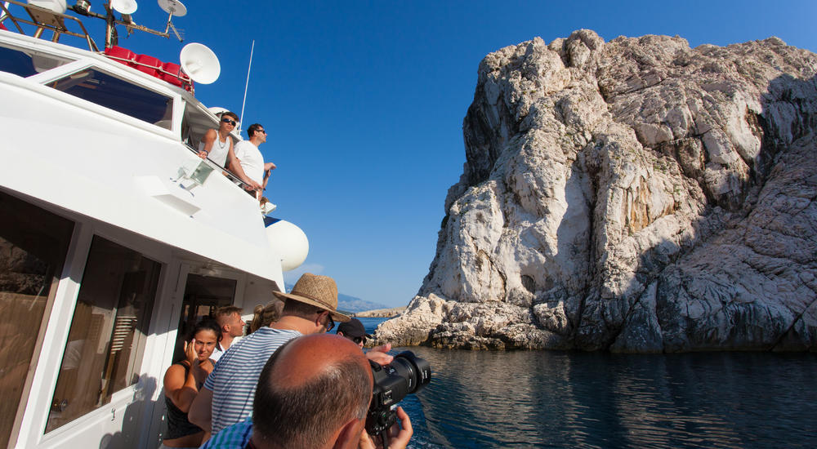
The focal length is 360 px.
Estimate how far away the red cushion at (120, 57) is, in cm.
429.3
